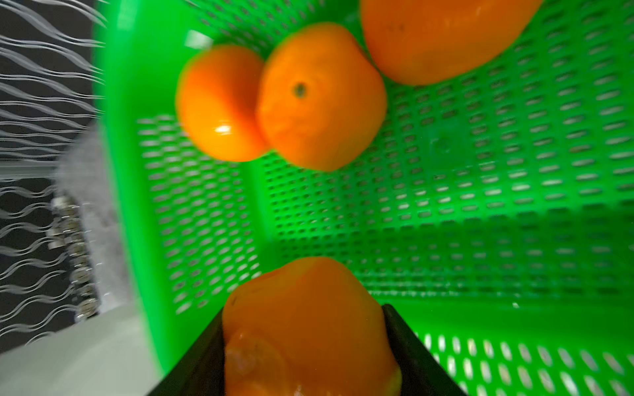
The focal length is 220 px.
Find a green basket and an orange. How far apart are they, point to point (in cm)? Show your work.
Green basket: at (476, 217), depth ≈ 12.8 cm
Orange: at (322, 101), depth ≈ 11.6 cm
Difference across the image ≈ 10.7 cm
Depth difference = 12.8 − 11.6 = 1.2 cm
Total distance = √(difference across the image² + depth difference²) = √(10.7² + 1.2²) = 10.8 cm
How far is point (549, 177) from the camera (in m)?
0.112
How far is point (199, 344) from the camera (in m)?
0.066
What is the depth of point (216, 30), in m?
0.158
